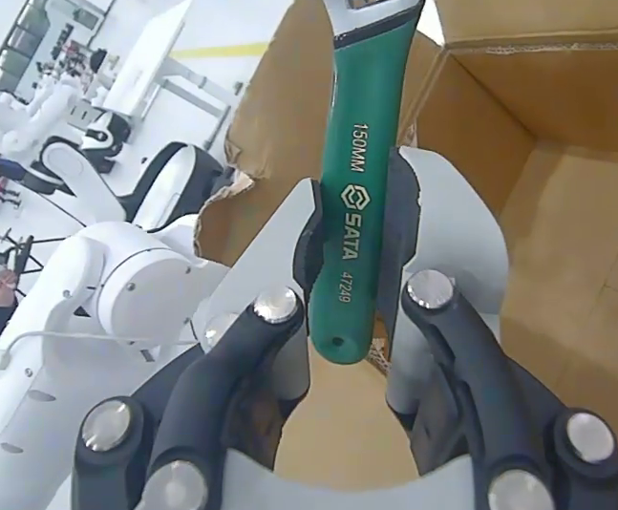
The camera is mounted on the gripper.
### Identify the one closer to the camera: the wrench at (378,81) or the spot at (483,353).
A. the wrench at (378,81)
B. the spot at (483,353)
B

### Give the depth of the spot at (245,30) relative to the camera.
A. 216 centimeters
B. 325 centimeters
B

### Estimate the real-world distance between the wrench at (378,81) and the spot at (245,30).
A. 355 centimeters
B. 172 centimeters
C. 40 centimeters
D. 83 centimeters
A

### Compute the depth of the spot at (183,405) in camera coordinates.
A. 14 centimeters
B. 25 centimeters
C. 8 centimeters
C

